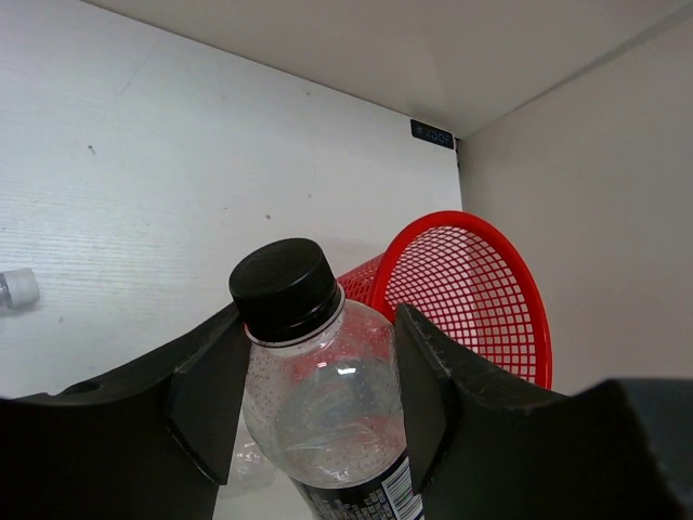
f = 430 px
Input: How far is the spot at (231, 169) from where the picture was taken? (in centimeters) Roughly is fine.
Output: 52 centimeters
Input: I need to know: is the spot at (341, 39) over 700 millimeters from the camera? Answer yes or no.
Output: no
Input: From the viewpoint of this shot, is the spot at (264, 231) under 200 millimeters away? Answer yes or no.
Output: no
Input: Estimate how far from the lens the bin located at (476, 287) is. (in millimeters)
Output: 522 millimeters
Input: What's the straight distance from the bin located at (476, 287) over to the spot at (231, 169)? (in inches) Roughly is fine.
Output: 13 inches
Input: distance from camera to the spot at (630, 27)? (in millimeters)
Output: 565 millimeters
